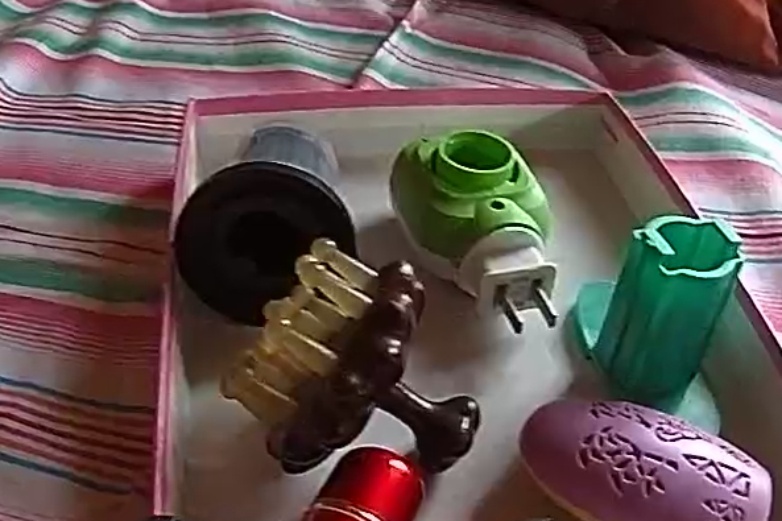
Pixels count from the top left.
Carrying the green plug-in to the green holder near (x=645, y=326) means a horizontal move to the right in the frame.
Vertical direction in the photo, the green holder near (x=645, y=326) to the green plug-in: up.
